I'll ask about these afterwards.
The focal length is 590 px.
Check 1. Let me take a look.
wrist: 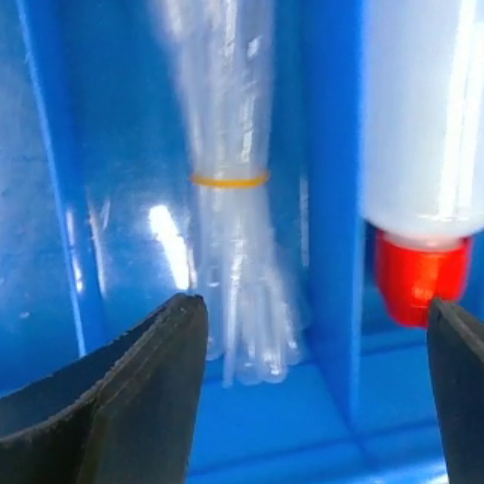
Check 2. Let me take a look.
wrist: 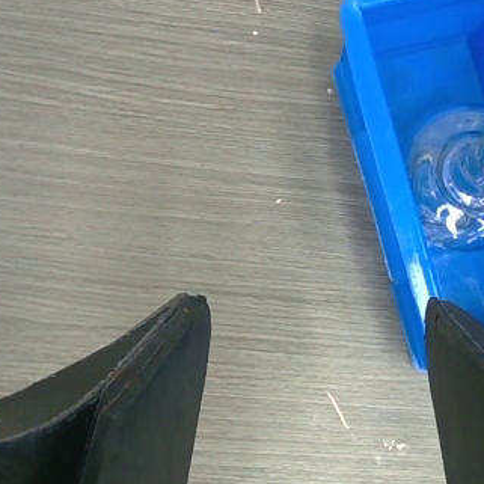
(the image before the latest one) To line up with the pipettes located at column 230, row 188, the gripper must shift left.
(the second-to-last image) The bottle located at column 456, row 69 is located 81 millimetres from the end effector's fingertips.
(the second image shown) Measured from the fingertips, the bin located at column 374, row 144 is 135 millimetres away.
